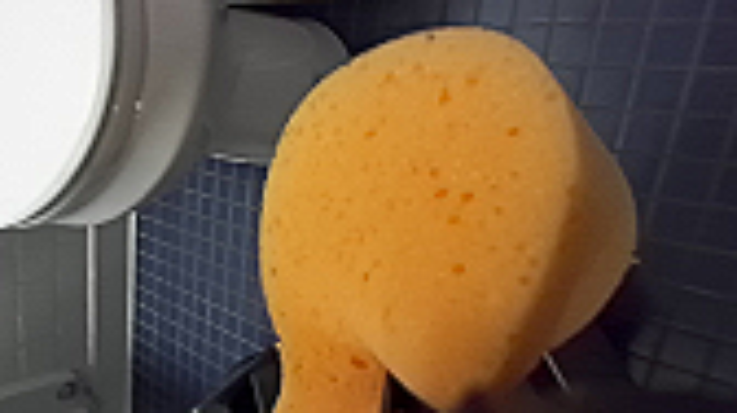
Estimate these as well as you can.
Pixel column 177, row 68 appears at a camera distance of 30.1 centimeters.
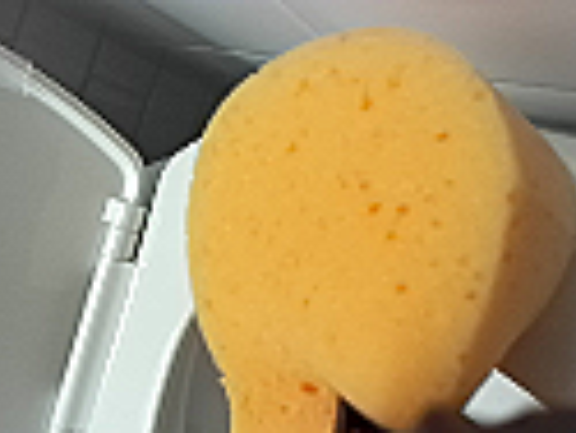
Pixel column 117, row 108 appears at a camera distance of 56.1 centimeters.
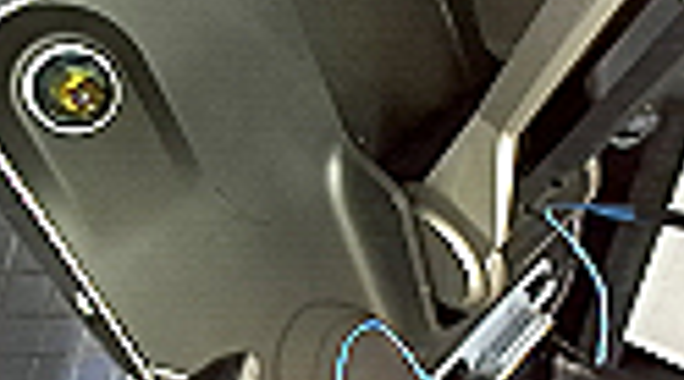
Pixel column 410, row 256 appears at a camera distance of 42.0 centimeters.
